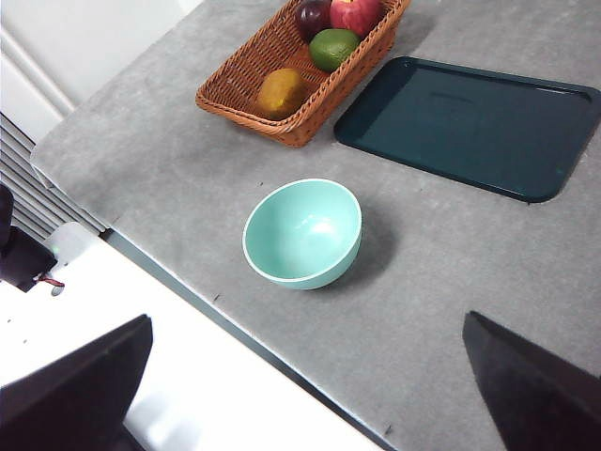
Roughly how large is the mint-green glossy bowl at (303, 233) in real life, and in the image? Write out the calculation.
Real span ≈ 12.0 cm
Opposite edges: (242, 234), (362, 234)
Apparent span = 362 - 242 = 120 px
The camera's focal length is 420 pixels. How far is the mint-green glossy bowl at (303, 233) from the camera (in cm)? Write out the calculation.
Distance = focal length * real span / apparent span = 420 * 12.0 / 120 = 42.0 cm
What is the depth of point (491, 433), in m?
0.314
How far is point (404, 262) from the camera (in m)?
0.417
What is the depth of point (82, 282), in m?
0.532
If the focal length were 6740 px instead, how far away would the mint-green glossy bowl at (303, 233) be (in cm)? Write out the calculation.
Distance = focal length * real span / apparent span = 6740 * 12.0 / 120 = 674.0 cm
